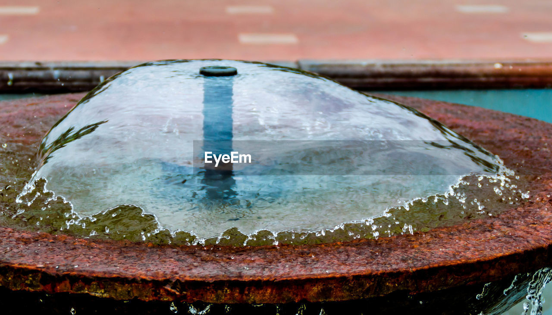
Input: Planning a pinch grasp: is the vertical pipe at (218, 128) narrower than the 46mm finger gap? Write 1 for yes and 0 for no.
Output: 1
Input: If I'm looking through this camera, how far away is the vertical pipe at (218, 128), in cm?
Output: Its depth is about 107.5cm.
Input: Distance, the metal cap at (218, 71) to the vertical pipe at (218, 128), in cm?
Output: About 14.2cm.
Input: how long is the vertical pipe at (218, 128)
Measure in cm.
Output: Roughly 16.7cm at its longest.
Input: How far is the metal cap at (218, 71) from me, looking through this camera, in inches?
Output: It's 46.9in away.
